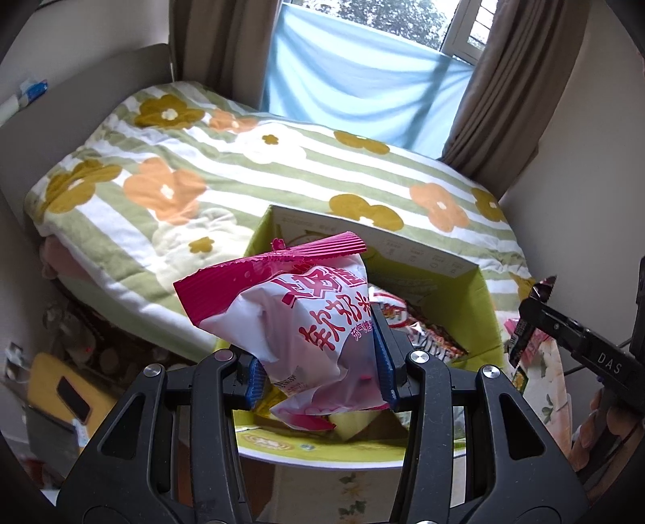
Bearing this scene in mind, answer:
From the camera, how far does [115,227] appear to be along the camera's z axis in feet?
1.343

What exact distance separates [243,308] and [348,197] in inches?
28.66

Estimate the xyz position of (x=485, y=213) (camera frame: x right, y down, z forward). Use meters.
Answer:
(0.765, -0.163, 0.975)

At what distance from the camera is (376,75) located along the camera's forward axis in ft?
3.332

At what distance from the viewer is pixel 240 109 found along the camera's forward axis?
1011 millimetres

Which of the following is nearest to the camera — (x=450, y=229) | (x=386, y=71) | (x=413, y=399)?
(x=413, y=399)

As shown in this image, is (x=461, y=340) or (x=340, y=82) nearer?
(x=461, y=340)

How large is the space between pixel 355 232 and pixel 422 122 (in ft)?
4.051

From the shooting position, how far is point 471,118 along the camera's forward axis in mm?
976

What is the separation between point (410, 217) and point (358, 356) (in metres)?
0.792

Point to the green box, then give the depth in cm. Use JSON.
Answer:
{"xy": [479, 306], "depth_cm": 27.6}

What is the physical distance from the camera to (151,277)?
0.440 metres

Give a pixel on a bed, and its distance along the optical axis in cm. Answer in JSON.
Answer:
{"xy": [242, 169], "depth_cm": 73.8}

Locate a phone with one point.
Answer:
(72,396)

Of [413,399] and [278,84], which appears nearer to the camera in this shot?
[413,399]

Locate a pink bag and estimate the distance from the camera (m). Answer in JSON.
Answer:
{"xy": [306, 322], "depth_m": 0.083}

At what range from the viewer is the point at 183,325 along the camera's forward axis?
424 millimetres

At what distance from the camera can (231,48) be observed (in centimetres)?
86.7

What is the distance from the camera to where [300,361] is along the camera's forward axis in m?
0.080

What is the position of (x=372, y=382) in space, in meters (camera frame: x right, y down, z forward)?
(0.019, 0.052, 0.084)

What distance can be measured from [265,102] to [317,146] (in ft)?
1.771
